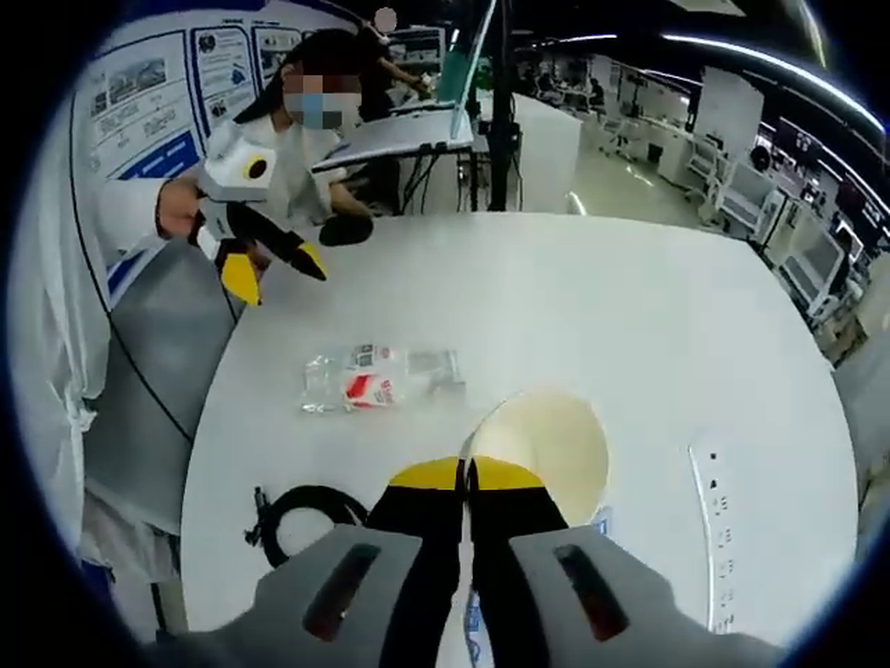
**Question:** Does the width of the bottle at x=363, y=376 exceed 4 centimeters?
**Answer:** yes

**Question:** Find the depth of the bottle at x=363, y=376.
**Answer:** about 23.6 centimeters

